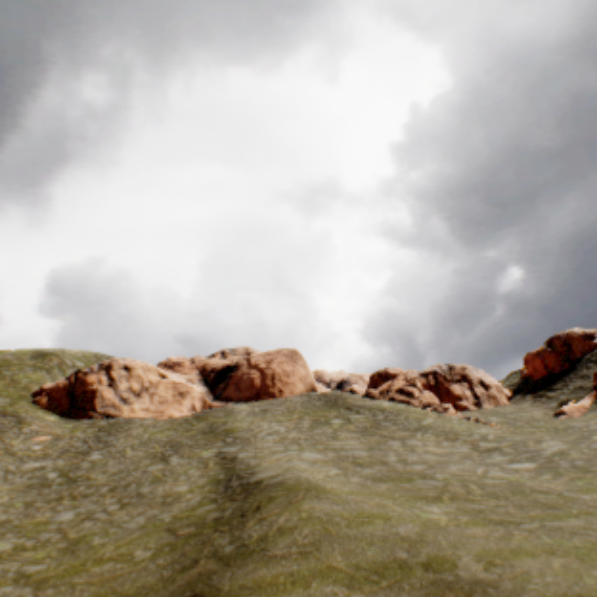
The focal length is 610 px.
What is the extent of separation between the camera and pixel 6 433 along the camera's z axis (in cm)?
4493

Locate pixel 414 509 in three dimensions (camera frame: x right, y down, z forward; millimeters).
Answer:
(3962, 7149, 20759)

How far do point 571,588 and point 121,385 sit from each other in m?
47.1

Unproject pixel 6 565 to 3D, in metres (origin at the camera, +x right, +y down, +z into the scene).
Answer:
(-10.26, 9.47, 22.67)

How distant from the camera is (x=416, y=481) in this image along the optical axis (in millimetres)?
25626

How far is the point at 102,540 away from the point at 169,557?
14.3ft

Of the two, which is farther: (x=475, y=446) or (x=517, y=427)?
(x=517, y=427)

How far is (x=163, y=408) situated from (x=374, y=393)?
17.9 m

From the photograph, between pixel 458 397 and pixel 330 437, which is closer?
pixel 330 437

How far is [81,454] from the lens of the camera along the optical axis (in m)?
39.6

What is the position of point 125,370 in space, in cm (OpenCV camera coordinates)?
(-1574, 664, 5753)

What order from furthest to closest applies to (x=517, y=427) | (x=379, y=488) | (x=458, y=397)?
(x=458, y=397), (x=517, y=427), (x=379, y=488)

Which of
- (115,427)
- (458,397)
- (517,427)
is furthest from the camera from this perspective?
(458,397)

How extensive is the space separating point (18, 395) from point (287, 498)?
4653 centimetres

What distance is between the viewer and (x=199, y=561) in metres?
18.7

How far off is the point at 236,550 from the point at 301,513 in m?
2.32

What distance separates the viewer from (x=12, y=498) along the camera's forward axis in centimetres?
3143

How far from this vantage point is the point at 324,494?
21.7 meters

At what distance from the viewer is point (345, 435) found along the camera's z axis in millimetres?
35900

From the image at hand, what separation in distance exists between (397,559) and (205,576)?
5226 millimetres

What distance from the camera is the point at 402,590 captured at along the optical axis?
1522 cm

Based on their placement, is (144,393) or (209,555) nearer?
(209,555)

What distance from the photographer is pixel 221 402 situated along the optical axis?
2115 inches
